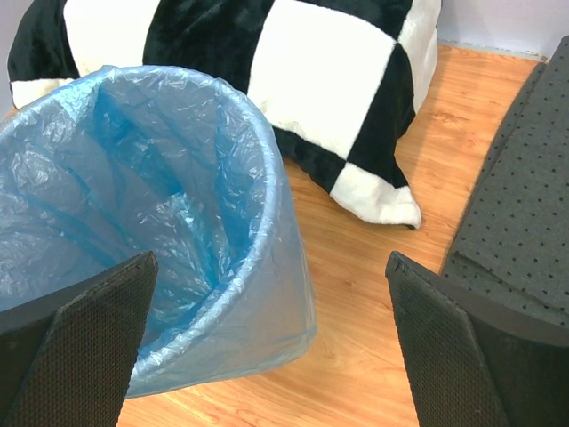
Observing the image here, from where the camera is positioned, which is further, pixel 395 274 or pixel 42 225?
pixel 42 225

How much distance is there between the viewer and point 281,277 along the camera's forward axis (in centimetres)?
25.2

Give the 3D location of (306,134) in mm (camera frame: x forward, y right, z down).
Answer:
(455, 26, -94)

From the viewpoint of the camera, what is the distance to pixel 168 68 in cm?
30.5

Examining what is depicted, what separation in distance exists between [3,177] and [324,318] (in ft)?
1.176

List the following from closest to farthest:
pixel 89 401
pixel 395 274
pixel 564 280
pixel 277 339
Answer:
pixel 89 401
pixel 395 274
pixel 277 339
pixel 564 280

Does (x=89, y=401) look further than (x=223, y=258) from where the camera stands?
No

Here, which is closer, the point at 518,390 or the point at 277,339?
the point at 518,390

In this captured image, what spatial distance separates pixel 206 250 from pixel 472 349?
39.8 centimetres

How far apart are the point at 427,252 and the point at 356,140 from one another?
17.7 cm

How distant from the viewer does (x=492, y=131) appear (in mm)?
552

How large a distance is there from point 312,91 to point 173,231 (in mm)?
227

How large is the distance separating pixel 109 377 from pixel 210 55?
1.405 feet

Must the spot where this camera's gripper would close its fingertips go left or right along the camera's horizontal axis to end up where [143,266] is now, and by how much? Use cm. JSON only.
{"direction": "left", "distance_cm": 4.5}

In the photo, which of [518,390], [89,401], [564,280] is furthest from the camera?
[564,280]

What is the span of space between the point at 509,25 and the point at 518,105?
0.144 metres

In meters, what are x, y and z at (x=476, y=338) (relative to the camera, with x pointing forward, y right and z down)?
(0.080, 0.040, 0.026)

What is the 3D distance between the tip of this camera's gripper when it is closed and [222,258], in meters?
0.314

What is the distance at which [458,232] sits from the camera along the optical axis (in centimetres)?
47.0

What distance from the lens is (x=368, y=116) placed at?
16.90 inches

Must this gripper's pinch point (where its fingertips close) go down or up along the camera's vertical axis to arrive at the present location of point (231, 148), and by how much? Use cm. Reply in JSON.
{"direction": "up", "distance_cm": 6.7}

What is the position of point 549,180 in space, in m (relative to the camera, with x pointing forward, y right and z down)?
(0.470, 0.330, -0.041)

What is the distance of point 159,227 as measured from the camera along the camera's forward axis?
43.4cm

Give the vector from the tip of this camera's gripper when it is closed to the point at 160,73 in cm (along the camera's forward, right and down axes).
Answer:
(15.5, -9.4, -13.1)

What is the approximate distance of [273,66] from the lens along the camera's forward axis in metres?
0.445

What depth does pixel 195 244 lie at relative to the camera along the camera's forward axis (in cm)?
45.1

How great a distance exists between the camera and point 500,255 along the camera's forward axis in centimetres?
44.7
